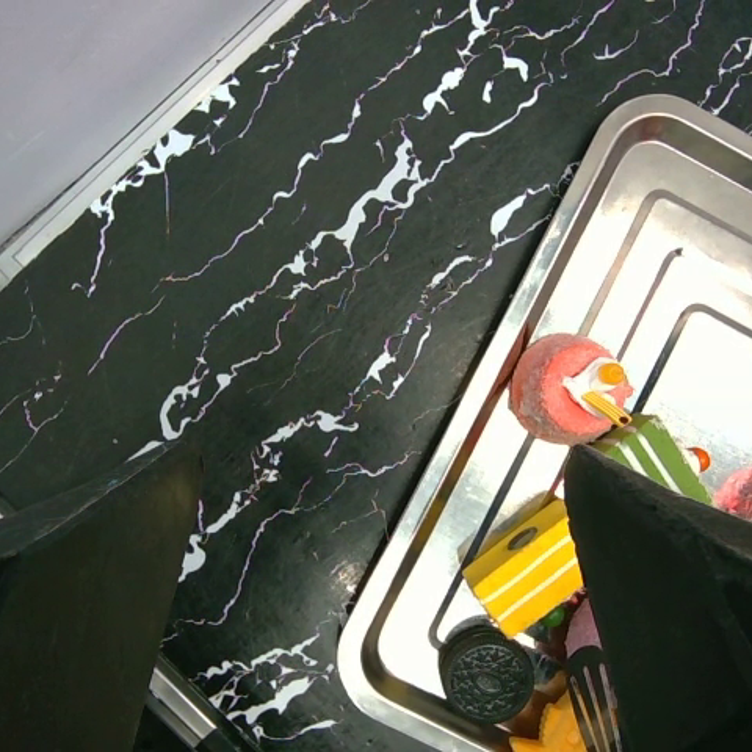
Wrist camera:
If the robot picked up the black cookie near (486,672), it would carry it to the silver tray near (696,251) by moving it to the right in the frame.
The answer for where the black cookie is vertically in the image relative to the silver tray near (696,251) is down.
